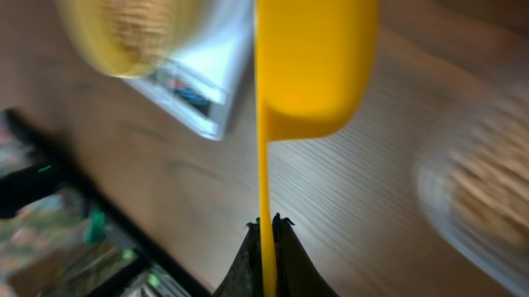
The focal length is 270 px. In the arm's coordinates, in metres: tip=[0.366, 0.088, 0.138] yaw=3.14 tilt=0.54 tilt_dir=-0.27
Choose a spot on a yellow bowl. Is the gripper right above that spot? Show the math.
Yellow bowl: pixel (126, 67)
Where the gripper would land: (355, 144)
Error right in the image ~ -0.168 m
Error up in the image ~ 0.061 m
Image right, in the arm's axes = (cos(yaw), sin(yaw)) = (cos(3.14), sin(3.14)) = (-1.000, 0.002)
Image up, in the arm's axes = (-sin(yaw), cos(yaw)) = (-0.002, -1.000)
Move = error right * image right + error up * image up = -0.168 * (-1.000, 0.002) + 0.061 * (-0.002, -1.000) = (0.168, -0.061) m
Goal = tip + move = (0.366, 0.088) + (0.168, -0.061) = (0.534, 0.027) m
Distance to move = sqrt(0.168**2 + (-0.061)**2) = 0.179 m
Lined up (within 0.02 m)? 0.179 >= 0.02, so no
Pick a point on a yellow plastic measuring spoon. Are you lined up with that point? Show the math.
Yellow plastic measuring spoon: pixel (318, 64)
Where the gripper would land: (355, 144)
Error right in the image ~ 0.006 m (measured in the arm's xy plane; from this camera angle, the point appears left of the landing spot)
Error up in the image ~ 0.062 m
Image right, in the arm's axes = (cos(yaw), sin(yaw)) = (cos(3.14), sin(3.14)) = (-1.000, 0.002)
Image up, in the arm's axes = (-sin(yaw), cos(yaw)) = (-0.002, -1.000)
Move = error right * image right + error up * image up = 0.006 * (-1.000, 0.002) + 0.062 * (-0.002, -1.000) = (-0.006, -0.062) m
Goal = tip + move = (0.366, 0.088) + (-0.006, -0.062) = (0.360, 0.026) m
Distance to move = sqrt((-0.006)**2 + (-0.062)**2) = 0.062 m
Lined up (within 0.02 m)? 0.062 >= 0.02, so no
